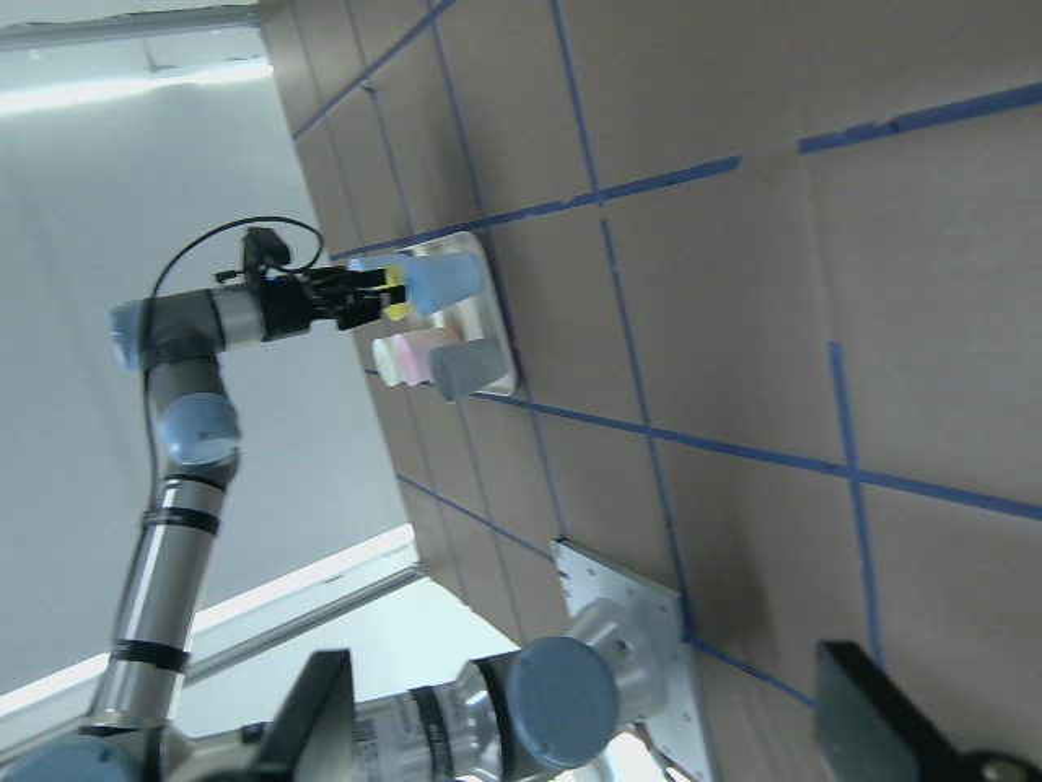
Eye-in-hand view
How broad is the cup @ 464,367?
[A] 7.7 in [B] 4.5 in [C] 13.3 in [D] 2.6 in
[D]
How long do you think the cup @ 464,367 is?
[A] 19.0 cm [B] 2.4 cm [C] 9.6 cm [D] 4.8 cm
[C]
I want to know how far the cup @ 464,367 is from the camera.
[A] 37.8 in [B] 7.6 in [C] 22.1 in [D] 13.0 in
[A]
